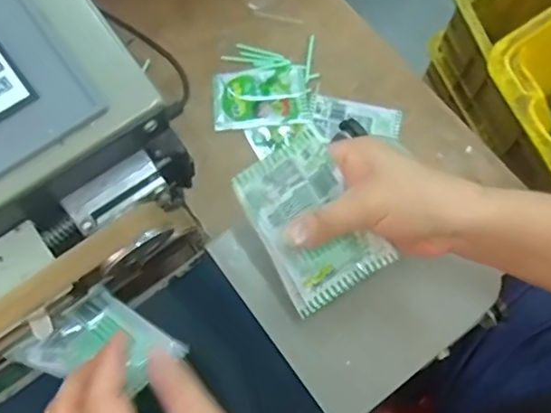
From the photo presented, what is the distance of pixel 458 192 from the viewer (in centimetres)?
32.0

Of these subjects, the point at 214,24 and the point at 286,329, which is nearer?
the point at 286,329

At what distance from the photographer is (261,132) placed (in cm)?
60.2

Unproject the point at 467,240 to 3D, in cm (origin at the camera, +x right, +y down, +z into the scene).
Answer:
(11.1, 2.0, 32.7)

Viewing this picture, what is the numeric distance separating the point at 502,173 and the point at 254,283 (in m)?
0.34

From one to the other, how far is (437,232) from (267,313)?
12.8cm

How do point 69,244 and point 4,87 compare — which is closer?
point 4,87

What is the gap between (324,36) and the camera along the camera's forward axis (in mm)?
638

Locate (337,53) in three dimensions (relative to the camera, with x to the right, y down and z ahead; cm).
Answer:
(6.9, -17.2, 63.7)

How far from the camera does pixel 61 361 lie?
1.066 feet

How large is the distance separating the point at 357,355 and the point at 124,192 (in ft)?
0.63

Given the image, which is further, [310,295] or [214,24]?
[214,24]

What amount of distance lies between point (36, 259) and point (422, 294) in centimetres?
26.1

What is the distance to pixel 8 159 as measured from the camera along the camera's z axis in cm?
27.7

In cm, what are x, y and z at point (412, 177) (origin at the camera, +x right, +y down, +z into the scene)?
(7.8, -1.6, 32.1)

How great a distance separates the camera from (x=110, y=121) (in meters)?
0.29

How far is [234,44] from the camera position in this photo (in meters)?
0.64

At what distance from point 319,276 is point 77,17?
0.672ft

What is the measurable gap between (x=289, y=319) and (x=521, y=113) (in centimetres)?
35.2

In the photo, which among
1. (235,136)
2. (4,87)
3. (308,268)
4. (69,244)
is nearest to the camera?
(4,87)

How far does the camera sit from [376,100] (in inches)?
24.52

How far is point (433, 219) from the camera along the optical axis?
1.056 feet

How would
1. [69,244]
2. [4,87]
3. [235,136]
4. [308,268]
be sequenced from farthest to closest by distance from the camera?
1. [235,136]
2. [308,268]
3. [69,244]
4. [4,87]
